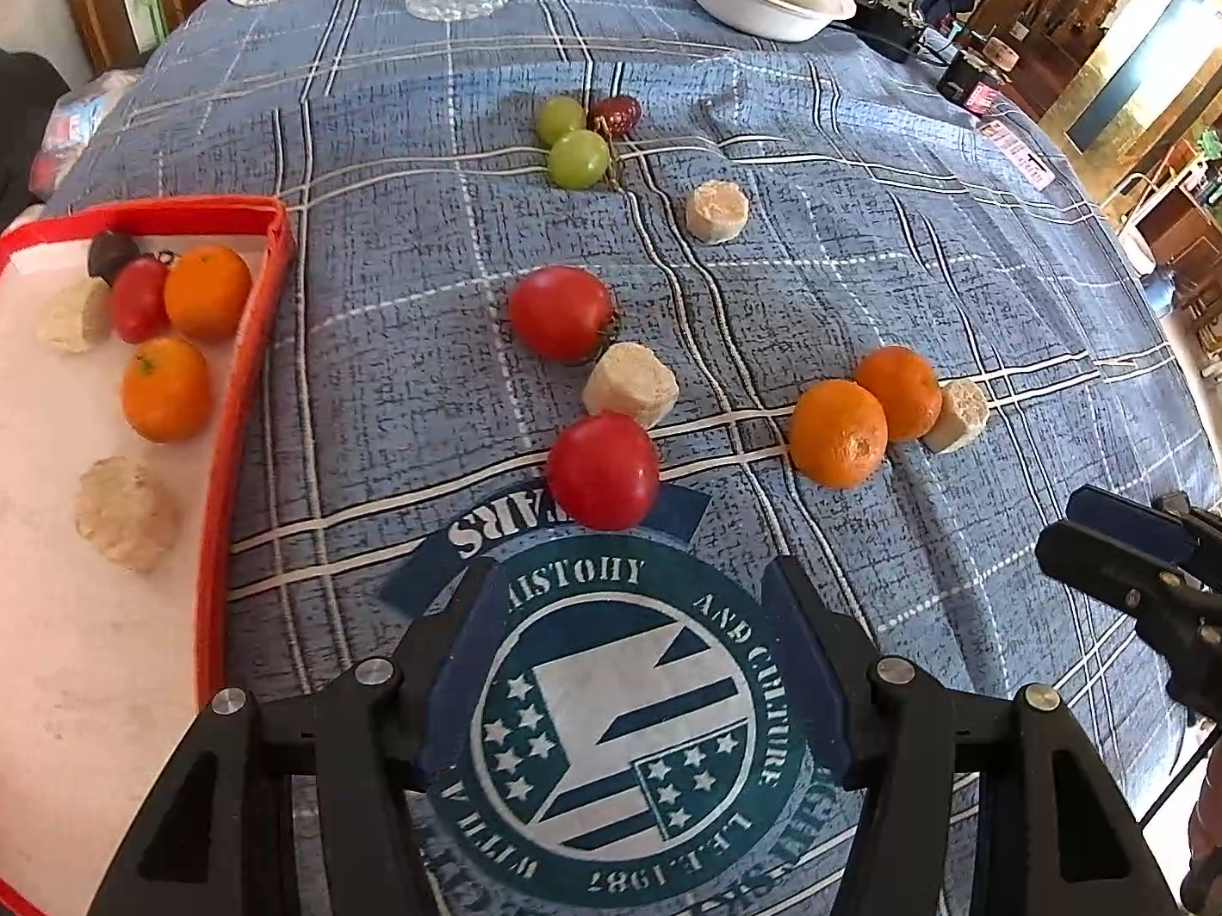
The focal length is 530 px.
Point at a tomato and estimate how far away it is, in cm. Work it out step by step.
Location: (600, 464)
Opposite edges: (602, 413), (602, 530)
Size in pixels = 530 - 413 = 117 px
True size: about 3.3 cm
Depth = focal length * true size / size in pixels = 530 * 3.3 / 117 = 14.9 cm
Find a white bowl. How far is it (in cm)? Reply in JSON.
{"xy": [815, 2], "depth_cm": 32.1}
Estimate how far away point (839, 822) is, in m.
0.13
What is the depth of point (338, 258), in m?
0.18
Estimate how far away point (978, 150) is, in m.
0.33
